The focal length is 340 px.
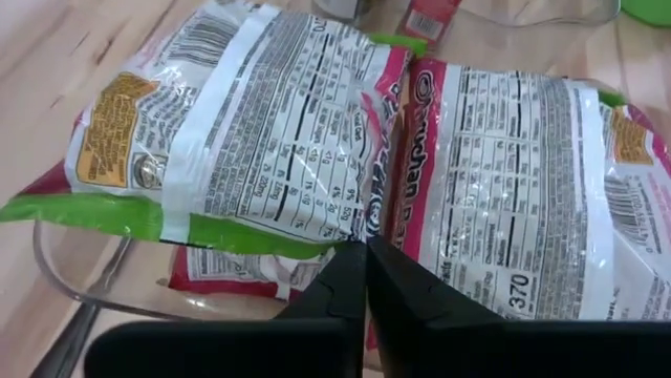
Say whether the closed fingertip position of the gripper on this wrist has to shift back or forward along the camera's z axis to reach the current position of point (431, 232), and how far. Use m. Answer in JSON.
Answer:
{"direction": "forward", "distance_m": 0.021}

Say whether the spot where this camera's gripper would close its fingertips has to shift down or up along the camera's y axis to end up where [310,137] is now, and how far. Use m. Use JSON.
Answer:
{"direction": "up", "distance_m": 0.038}

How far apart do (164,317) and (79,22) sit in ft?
0.84

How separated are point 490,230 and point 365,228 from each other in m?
0.05

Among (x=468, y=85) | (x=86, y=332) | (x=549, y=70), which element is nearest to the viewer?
(x=468, y=85)

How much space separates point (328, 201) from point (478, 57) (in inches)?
11.91

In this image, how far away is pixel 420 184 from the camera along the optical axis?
13.9cm

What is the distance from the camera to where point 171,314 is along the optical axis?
206 mm

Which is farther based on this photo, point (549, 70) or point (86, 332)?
point (549, 70)

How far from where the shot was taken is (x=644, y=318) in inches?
4.51

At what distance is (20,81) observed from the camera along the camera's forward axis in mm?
253

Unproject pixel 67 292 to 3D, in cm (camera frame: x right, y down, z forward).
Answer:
(-16.3, 6.0, 20.3)

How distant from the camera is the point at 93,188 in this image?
0.325 ft

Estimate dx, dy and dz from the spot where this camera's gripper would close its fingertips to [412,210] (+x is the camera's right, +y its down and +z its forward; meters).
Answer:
(0.020, -0.012, 0.028)

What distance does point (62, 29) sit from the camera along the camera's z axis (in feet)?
0.91

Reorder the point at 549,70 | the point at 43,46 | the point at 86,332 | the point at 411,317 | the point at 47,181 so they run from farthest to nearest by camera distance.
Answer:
1. the point at 549,70
2. the point at 43,46
3. the point at 86,332
4. the point at 47,181
5. the point at 411,317

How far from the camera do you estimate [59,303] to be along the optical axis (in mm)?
200

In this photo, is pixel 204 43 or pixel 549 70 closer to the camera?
pixel 204 43

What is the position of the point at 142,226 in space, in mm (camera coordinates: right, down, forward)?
(-59, 10, 101)

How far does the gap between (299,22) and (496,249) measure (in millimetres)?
125

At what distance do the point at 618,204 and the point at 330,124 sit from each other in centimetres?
11.4

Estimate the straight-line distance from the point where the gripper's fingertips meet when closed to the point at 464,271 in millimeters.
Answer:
41

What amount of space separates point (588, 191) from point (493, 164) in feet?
0.11

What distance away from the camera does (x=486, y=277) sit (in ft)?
0.40

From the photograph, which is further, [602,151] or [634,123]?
[634,123]

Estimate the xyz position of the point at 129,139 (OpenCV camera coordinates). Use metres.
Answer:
(-0.062, -0.016, 0.101)

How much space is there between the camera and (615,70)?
1.176 feet
